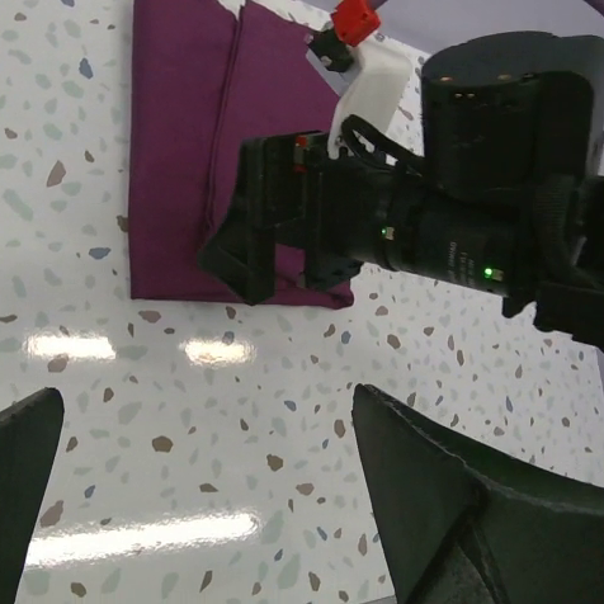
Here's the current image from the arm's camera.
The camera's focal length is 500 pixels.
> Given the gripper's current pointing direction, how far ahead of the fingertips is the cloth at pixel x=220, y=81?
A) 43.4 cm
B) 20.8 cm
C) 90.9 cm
A
